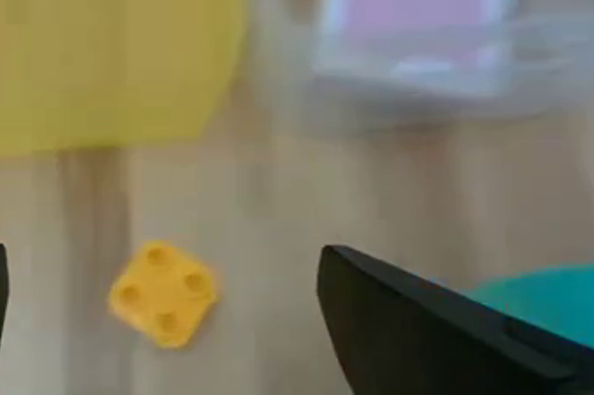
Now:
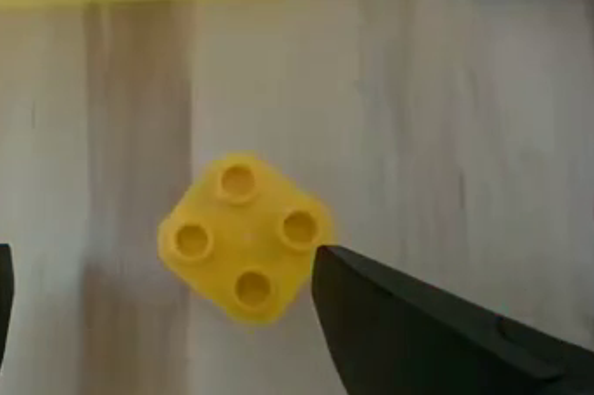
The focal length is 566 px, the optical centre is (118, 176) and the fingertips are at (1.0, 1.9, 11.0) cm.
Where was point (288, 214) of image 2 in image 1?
[187, 276]
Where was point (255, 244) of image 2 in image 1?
[168, 295]
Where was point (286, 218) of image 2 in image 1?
[186, 278]
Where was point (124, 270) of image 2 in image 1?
[89, 322]
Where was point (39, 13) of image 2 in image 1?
[26, 156]
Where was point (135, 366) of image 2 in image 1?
[98, 385]
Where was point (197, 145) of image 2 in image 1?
[135, 237]
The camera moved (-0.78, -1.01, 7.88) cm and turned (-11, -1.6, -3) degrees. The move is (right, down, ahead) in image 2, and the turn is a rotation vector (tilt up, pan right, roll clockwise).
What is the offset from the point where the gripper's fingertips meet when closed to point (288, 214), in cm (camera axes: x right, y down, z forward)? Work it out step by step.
In image 1: (187, 276)
Lens distortion: small
Corrected for the turn = (187, 276) rotated by (11, 1.6, 3) degrees = (199, 170)
Disparity in x = 199 - 288 = -89 px
Pixels from centre = 199 - 118 = 81 px
Depth = (focal length * move right - pixels from centre * move ahead) / disparity = (566 * (-0.78) - 81 * 7.88) / (-89) = (-441.48 - 638.28) / (-89) = -1079.76 / (-89) = 12.1 cm
Right of the camera = (x - centre x) * depth / focal length = (288 - 118) * 12.1 / 566 = 3.6 cm
Down from the camera = (y - centre y) * depth / focal length = (214 - 176) * 12.1 / 566 = 0.8 cm
From the fingertips = (right, down, depth) - fingertips = (3.6, 0.8, 12.1) - (1.0, 1.9, 11.0) = (2.6, -1.1, 1.1) cm
If I closed now, would that point be between the fingertips? maybe
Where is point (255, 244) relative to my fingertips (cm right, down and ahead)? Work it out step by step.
In image 1: (168, 295)
Lens distortion: small
Corrected for the turn = (168, 295) rotated by (11, 1.6, 3) degrees = (179, 188)
Disparity in x = 179 - 255 = -76 px
Pixels from centre = 179 - 118 = 61 px
Depth = (focal length * move right - pixels from centre * move ahead) / disparity = (566 * (-0.78) - 61 * 7.88) / (-76) = (-441.48 - 480.68) / (-76) = -922.16 / (-76) = 12.1 cm
Right of the camera = (x - centre x) * depth / focal length = (255 - 118) * 12.1 / 566 = 2.9 cm
Down from the camera = (y - centre y) * depth / focal length = (244 - 176) * 12.1 / 566 = 1.5 cm
From the fingertips = (right, down, depth) - fingertips = (2.9, 1.5, 12.1) - (1.0, 1.9, 11.0) = (1.9, -0.4, 1.1) cm
If I closed now, would that point be between the fingertips? maybe
